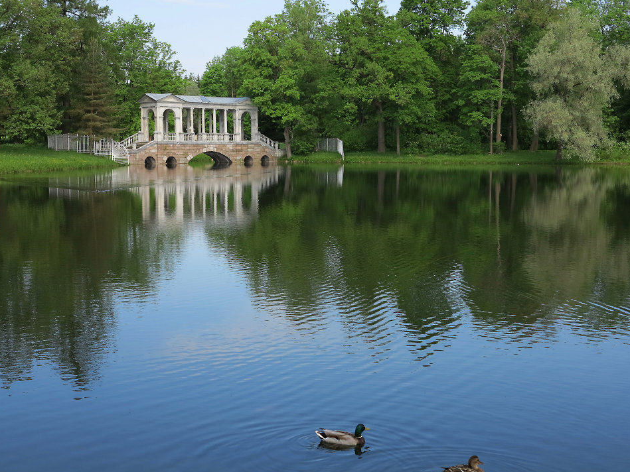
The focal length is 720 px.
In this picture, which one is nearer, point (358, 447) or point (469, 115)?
point (358, 447)

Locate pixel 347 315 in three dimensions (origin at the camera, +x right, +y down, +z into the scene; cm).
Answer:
(70, 172, 1557)

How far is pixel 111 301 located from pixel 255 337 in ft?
14.8

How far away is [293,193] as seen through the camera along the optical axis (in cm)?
4347

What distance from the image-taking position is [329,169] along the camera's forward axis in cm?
7056

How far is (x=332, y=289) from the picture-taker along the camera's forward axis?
58.8 feet

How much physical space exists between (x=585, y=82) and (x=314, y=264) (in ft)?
172

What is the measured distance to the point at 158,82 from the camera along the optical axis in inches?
3147

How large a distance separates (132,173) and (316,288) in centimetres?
4535

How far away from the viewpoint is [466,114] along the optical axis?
262ft

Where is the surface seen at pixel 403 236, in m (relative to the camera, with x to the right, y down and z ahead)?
(3.24, 0.04, 26.45)

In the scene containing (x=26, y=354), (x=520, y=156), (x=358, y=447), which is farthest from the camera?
(x=520, y=156)

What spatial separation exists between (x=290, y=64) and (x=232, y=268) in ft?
199

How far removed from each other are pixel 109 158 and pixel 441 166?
32834 mm

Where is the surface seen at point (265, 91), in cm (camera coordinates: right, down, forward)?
(-540, -1565, 7831)

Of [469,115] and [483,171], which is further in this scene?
[469,115]

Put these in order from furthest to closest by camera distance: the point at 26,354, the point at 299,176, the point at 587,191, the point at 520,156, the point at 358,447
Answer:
1. the point at 520,156
2. the point at 299,176
3. the point at 587,191
4. the point at 26,354
5. the point at 358,447

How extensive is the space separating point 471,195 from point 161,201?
17451 millimetres

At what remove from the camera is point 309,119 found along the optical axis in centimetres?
8001

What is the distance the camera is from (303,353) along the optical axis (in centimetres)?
1290

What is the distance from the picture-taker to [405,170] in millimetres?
66896

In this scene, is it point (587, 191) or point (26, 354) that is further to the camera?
point (587, 191)

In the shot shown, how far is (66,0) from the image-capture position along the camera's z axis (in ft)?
239
